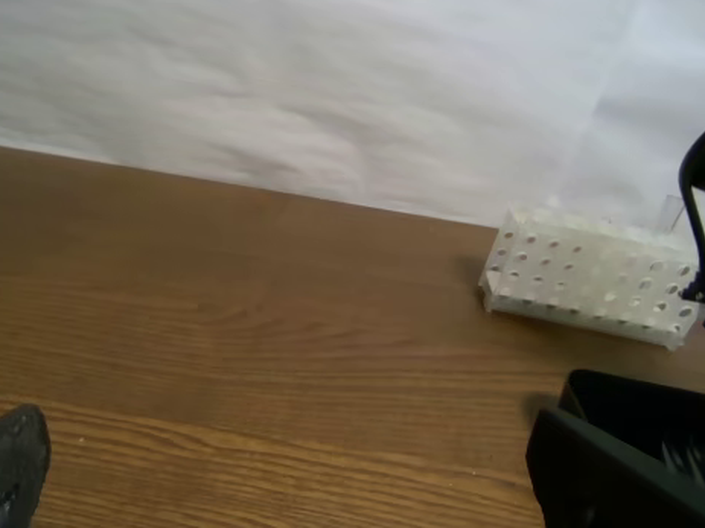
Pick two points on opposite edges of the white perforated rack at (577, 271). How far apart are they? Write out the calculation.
True size ≈ 10.0 cm
Edges: (583, 326), (604, 223)
Size in the image = √((604 - 583)² + (326 - 223)²) = 105 px
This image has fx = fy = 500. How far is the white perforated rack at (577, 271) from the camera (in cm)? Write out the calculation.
Distance from the camera = focal length × true size / size in the image = 500 × 10.0 / 105 = 47.6 cm
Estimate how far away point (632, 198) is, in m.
0.600
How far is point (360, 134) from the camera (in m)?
0.588
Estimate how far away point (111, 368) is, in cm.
33.8
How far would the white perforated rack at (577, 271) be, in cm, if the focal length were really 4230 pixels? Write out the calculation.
Distance from the camera = focal length × true size / size in the image = 4230 × 10.0 / 105 = 402.9 cm
